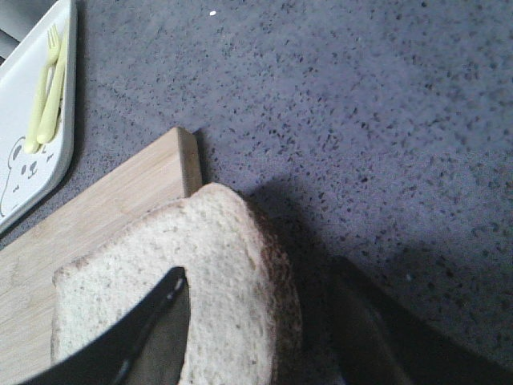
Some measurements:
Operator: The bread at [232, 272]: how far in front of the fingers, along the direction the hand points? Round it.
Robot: 3 cm
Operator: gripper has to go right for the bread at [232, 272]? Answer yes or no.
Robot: No
